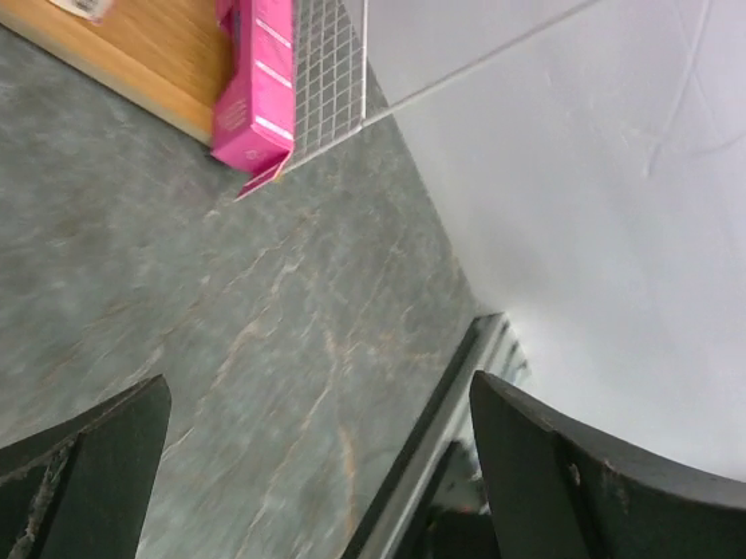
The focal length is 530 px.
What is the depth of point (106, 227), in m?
0.260
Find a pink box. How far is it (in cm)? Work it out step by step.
Location: (256, 107)
Opposite edges: (220, 97), (295, 100)
Span in pixels = sqrt((295 - 220)^2 + (100 - 97)^2) = 75 px
Actual span ≈ 4.4 cm
Distance = focal length * actual span / span in pixels = 530 * 4.4 / 75 = 31.1 cm
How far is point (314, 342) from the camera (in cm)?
36.1
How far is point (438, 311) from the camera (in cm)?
50.6
